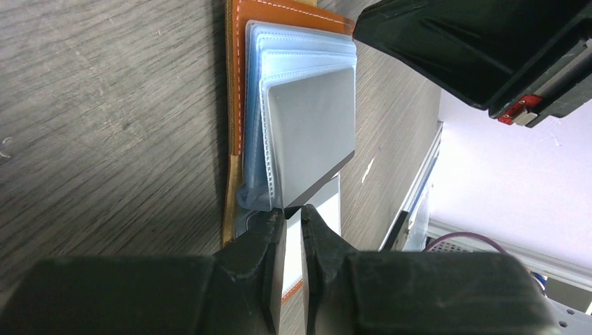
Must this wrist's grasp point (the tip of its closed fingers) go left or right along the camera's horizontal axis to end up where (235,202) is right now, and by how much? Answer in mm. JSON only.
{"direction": "left", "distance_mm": 22}

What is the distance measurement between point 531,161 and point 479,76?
1.563ft

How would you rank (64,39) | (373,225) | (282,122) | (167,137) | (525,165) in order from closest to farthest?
(64,39), (167,137), (282,122), (373,225), (525,165)

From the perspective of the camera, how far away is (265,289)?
7.1 cm

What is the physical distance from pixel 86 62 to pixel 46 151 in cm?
2.4

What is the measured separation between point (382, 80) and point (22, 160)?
235mm

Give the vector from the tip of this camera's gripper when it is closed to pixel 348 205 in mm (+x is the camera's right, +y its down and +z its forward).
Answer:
(46, 12, 103)

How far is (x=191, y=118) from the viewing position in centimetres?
10.4

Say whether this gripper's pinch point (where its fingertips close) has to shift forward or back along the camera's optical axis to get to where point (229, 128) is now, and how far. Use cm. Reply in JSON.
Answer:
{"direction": "back", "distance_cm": 3.3}

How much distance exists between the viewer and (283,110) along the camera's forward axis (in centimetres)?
11.9

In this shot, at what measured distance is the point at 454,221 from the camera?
0.698 m

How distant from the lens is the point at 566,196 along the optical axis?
51.4cm

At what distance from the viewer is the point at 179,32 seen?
0.303ft

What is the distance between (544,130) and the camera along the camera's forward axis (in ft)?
1.526

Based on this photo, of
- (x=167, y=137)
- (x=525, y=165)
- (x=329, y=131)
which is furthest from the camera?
(x=525, y=165)

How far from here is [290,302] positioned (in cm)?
20.8

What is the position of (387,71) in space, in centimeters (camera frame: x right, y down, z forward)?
(7.7, -8.2, 25.3)

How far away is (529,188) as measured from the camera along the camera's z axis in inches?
21.37

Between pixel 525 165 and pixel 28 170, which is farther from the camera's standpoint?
pixel 525 165

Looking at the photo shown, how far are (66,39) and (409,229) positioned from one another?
466 mm

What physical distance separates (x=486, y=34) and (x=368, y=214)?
0.674 ft

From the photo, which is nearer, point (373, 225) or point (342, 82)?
point (342, 82)

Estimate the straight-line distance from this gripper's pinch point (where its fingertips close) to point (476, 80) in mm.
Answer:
112

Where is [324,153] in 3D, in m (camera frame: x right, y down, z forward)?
(0.015, -0.008, 0.155)

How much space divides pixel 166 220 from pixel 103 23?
6.3 cm

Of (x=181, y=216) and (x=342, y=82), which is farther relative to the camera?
(x=342, y=82)

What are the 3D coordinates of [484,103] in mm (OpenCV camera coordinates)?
(95, -33, 150)
